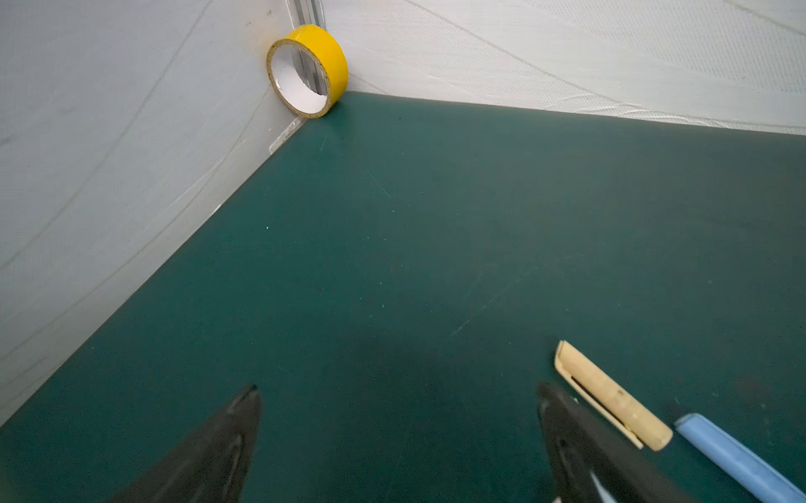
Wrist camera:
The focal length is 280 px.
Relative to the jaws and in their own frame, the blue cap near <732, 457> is 15.6 cm right, 5.5 cm down and 1.2 cm forward.
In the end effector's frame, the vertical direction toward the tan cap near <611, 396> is down.
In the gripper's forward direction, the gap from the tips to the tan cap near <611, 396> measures 3.7 cm.
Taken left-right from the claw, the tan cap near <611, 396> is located 11.5 cm right.
